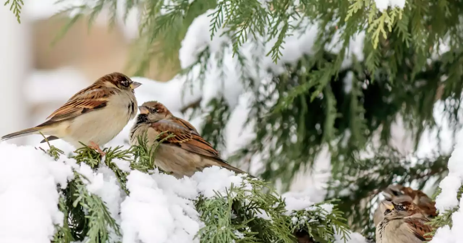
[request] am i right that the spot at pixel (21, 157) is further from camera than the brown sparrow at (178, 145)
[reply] No
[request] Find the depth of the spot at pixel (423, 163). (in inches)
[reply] 33.6 in
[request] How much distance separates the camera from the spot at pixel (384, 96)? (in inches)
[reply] 34.4 in
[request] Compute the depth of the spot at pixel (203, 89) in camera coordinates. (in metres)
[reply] 0.882 m
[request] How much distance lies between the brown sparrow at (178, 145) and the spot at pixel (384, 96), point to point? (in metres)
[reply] 0.286 m
